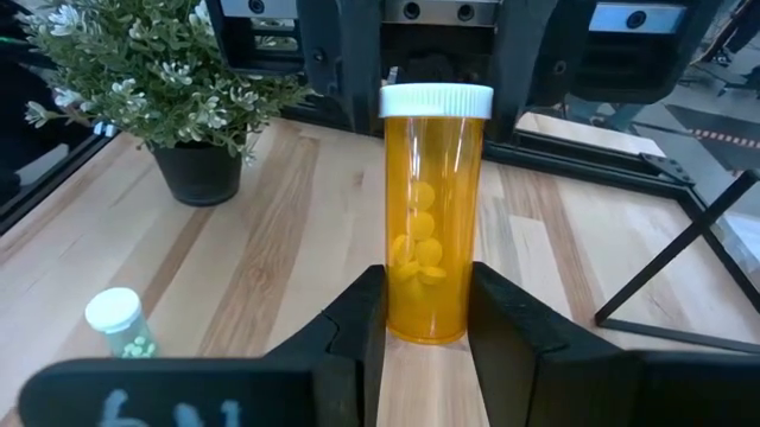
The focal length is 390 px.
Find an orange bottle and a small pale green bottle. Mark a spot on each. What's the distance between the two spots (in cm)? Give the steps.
Orange bottle: at (434, 214), depth ≈ 8.9 cm
Small pale green bottle: at (120, 323), depth ≈ 21.9 cm
Offset across the image ≈ 17.4 cm
Depth offset = 21.9 - 8.9 = 13.0 cm
Total distance = sqrt(offset across the image^2 + depth offset^2) = sqrt(17.4^2 + 13.0^2) = 21.7 cm
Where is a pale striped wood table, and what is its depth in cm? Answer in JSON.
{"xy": [274, 254], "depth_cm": 34.8}
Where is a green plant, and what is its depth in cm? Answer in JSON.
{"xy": [156, 59], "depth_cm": 25.0}
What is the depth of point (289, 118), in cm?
50.9
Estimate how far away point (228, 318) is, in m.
0.296
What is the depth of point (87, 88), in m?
0.263
